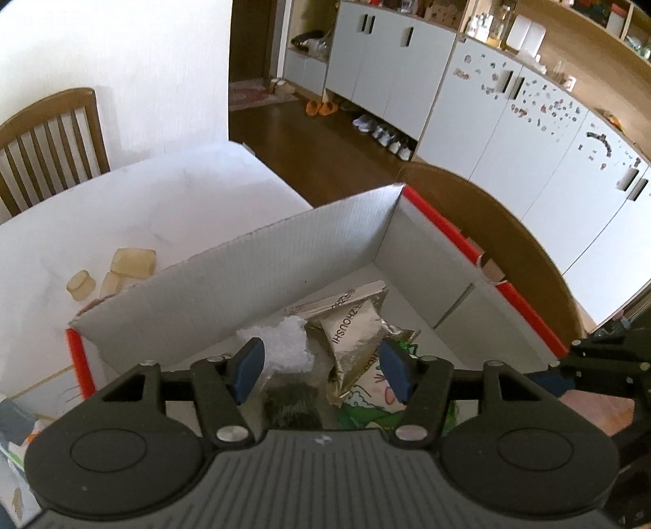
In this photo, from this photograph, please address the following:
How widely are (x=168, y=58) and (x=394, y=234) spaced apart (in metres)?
1.022

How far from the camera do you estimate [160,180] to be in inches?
14.29

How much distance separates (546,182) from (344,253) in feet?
5.055

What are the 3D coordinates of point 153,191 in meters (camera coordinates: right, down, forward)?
(-0.222, -0.107, 0.348)

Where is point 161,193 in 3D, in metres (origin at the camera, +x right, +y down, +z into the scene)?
(-0.208, -0.103, 0.348)

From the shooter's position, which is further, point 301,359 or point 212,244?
point 212,244

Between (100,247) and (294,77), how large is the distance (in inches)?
106.67

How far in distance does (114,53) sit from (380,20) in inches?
64.39

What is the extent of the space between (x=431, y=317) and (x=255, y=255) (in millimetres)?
181

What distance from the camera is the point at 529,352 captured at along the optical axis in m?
0.196

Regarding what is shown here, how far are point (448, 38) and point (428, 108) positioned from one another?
476 mm

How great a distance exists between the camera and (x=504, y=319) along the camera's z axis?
0.684 ft

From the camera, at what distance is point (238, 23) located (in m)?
1.877

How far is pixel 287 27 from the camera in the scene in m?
2.050

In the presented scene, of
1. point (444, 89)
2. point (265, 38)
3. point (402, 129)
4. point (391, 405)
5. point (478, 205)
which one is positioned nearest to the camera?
point (391, 405)

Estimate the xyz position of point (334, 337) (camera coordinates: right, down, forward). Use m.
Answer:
(0.009, 0.049, 0.229)

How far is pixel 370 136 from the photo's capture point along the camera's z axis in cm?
207.8

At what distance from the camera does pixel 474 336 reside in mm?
245

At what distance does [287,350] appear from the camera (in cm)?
22.6

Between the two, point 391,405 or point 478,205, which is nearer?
point 391,405

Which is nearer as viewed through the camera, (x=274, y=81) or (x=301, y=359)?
(x=301, y=359)

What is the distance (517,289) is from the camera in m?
0.396

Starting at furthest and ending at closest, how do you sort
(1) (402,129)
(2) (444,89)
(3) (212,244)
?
(1) (402,129) > (2) (444,89) > (3) (212,244)
